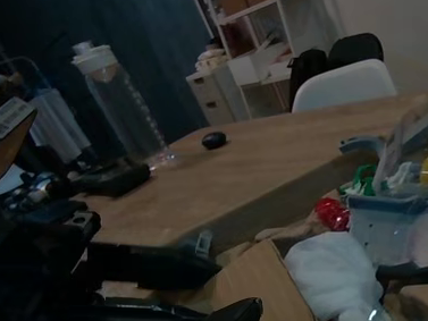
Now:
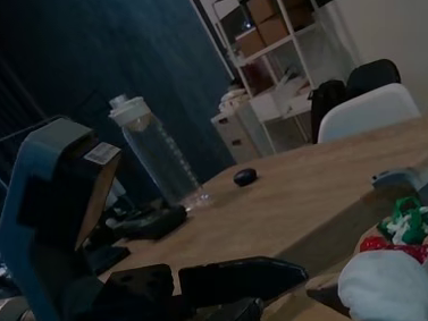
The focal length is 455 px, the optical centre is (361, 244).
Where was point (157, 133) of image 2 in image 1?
[123, 86]
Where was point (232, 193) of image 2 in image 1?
[199, 155]
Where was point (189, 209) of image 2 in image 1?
[153, 168]
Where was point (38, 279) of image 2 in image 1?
out of view
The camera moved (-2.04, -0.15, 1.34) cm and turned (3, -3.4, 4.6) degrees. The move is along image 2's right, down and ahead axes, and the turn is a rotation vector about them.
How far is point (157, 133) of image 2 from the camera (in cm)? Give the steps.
In image 1: (123, 86)
Lens distortion: small
With the camera's turn undone = (123, 86) rotated by (-3, 3.4, -4.6) degrees = (149, 134)
Shift in x = 149 - 157 = -8 px, too small to triangulate
Depth ≈ 82.8 cm
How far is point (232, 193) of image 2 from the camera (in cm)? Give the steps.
In image 1: (199, 155)
Lens distortion: small
With the camera's turn undone = (199, 155) rotated by (-3, 3.4, -4.6) degrees = (225, 193)
Shift in x = 225 - 232 = -7 px, too small to triangulate
Depth ≈ 83.9 cm
